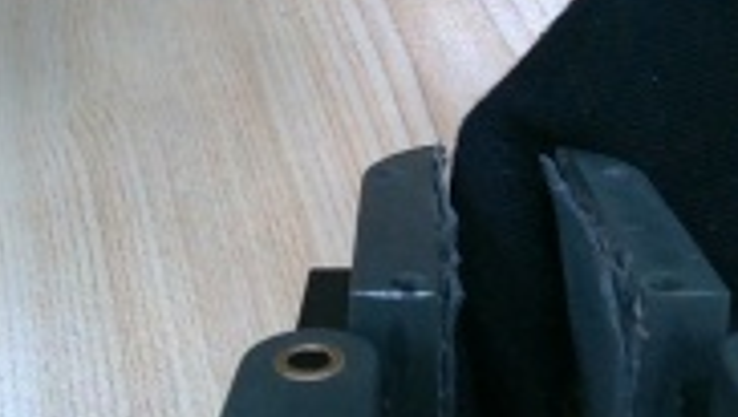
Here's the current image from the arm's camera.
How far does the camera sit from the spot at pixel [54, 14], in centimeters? 19.4 cm.
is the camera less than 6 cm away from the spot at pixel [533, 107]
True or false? False.
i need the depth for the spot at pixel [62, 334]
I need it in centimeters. 15.3 cm.
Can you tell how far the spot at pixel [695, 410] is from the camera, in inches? 2.9 in.
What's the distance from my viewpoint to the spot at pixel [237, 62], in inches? 7.0 in.
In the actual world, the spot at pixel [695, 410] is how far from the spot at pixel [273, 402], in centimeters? 3.5 cm.
